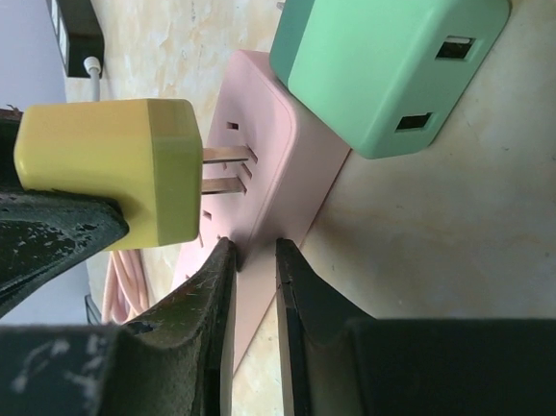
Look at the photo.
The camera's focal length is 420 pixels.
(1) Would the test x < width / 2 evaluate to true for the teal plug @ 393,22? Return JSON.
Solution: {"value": "no"}
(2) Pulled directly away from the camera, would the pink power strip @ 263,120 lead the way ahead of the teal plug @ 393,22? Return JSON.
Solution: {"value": "yes"}
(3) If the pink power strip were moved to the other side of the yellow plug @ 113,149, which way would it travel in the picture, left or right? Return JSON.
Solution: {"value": "left"}
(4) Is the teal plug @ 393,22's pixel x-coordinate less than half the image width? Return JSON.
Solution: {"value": "no"}
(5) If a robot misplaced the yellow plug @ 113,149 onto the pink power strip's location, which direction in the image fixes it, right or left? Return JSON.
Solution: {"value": "left"}
